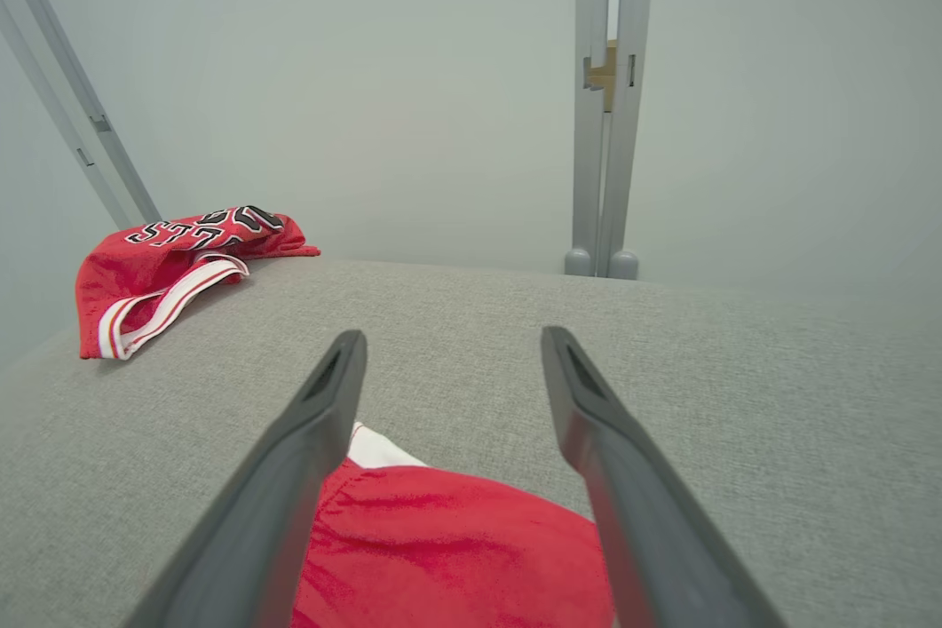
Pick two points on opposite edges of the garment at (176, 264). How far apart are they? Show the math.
Real size ≈ 21.6 cm
Edges: (79, 318), (270, 214)
Size in pixels = √((270 − 79)² + (318 − 214)²) = 217 px
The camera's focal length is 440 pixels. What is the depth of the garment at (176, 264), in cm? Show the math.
Distance = focal length × real size / size in pixels = 440 × 21.6 / 217 = 43.8 cm
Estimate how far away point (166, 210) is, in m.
1.016
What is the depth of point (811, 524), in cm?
19.0
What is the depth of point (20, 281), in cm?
76.2
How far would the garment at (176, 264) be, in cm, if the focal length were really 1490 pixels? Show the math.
Distance = focal length × real size / size in pixels = 1490 × 21.6 / 217 = 148.3 cm
